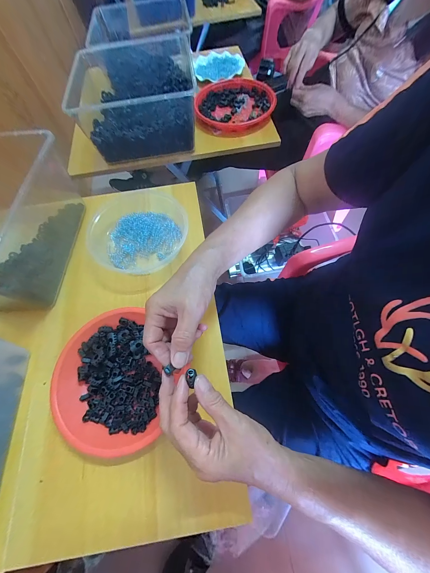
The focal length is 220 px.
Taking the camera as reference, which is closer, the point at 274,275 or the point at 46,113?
the point at 274,275

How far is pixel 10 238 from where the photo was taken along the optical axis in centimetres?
46.2

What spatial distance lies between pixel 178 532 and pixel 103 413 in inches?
6.71

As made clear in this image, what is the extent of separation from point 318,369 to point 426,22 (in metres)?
0.764

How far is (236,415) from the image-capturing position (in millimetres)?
220

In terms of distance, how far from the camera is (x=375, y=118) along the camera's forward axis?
0.759ft

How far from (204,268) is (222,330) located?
25.8cm

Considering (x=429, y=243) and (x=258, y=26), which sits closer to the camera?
(x=429, y=243)

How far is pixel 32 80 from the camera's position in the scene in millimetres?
918

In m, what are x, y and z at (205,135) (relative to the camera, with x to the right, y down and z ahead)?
(-0.027, -0.426, 0.624)

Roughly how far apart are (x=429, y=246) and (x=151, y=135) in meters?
0.617

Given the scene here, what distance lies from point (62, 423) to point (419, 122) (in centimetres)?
51.2

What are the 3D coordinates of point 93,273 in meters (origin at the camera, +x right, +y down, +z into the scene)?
(-0.225, -0.025, 0.410)

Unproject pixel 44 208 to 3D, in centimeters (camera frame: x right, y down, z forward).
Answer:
(-38.8, -17.8, 50.1)

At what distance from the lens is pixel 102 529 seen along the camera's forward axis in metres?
0.263

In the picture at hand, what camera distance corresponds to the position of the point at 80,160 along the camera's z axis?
2.000 ft

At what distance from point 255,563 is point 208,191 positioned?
145.4 centimetres

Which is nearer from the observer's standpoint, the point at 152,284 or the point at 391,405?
the point at 391,405

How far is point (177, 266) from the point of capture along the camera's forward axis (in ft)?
1.377

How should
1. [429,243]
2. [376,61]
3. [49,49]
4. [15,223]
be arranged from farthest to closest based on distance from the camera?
[49,49], [376,61], [15,223], [429,243]

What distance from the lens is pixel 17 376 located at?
347 millimetres

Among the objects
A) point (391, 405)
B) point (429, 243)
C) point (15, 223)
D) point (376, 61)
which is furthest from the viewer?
point (376, 61)

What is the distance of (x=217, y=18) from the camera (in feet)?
4.163
